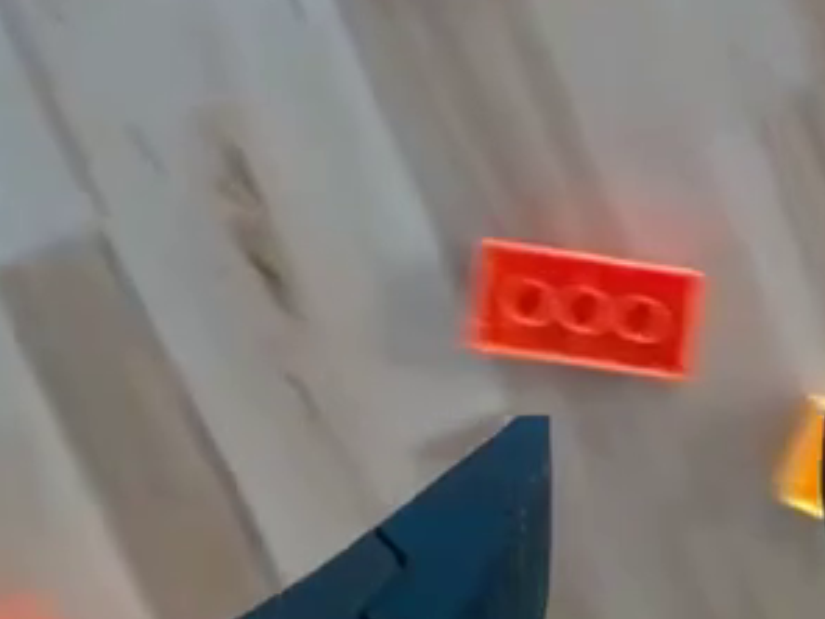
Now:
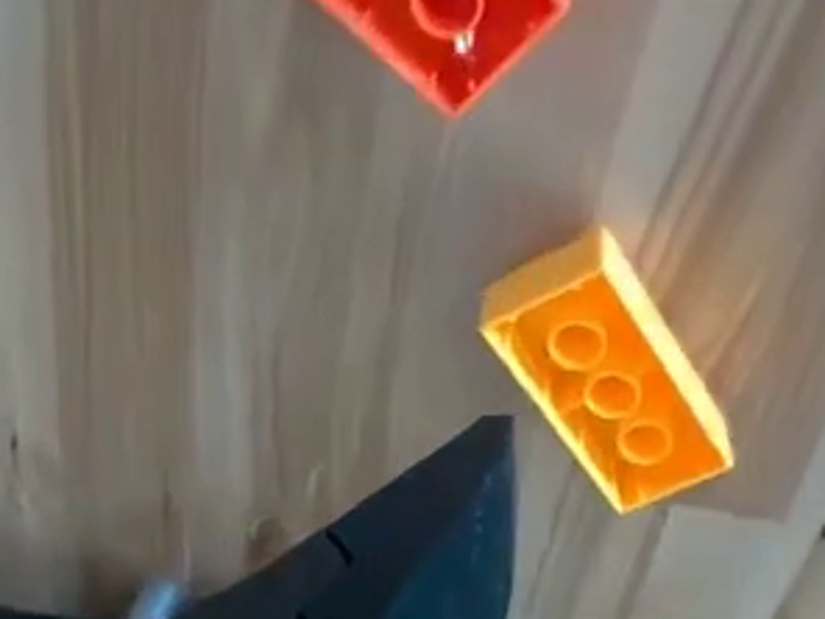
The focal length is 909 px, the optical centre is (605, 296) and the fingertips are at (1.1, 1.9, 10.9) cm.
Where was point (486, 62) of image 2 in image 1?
[677, 333]
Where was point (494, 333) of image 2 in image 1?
[800, 499]
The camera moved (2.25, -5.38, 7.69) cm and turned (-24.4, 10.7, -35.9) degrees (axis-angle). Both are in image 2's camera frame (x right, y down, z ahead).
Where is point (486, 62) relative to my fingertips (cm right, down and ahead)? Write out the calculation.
Same point in image 1: (677, 333)
Lens distortion: small
Without the rotation = (677, 333) rotated by (24.4, -10.7, 35.9) degrees = (602, -62)
Disparity in y = -62 - 62 = -124 px
Pixels from centre = -62 - 296 = -358 px
Depth = (focal length × move down - pixels from centre × move ahead) / disparity = (909 × (-5.38) - (-358) × 7.69) / (-124) = (-4890.42 - (-2753.02)) / (-124) = -2137.4 / (-124) = 17.2 cm
Right of the camera = (x - centre x) × depth / focal length = (486 - 605) × 17.2 / 909 = -2.3 cm
Down from the camera = (y - centre y) × depth / focal length = (62 - 296) × 17.2 / 909 = -4.4 cm
From the fingertips = (right, down, depth) - fingertips = (-2.3, -4.4, 17.2) - (1.1, 1.9, 10.9) = (-3.4, -6.3, 6.3) cm
Is that point where the fingertips would close? no
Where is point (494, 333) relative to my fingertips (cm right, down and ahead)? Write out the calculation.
Same point in image 1: (800, 499)
Lens distortion: small
Without the rotation = (800, 499) rotated by (24.4, -10.7, 35.9) degrees = (600, 152)
Disparity in y = 152 - 333 = -181 px
Pixels from centre = 152 - 296 = -144 px
Depth = (focal length × move down - pixels from centre × move ahead) / disparity = (909 × (-5.38) - (-144) × 7.69) / (-181) = (-4890.42 - (-1107.36)) / (-181) = -3783.06 / (-181) = 20.9 cm
Right of the camera = (x - centre x) × depth / focal length = (494 - 605) × 20.9 / 909 = -2.6 cm
Down from the camera = (y - centre y) × depth / focal length = (333 - 296) × 20.9 / 909 = 0.9 cm
From the fingertips = (right, down, depth) - fingertips = (-2.6, 0.9, 20.9) - (1.1, 1.9, 10.9) = (-3.7, -1.0, 10.0) cm
Is that point where the fingertips would close? no
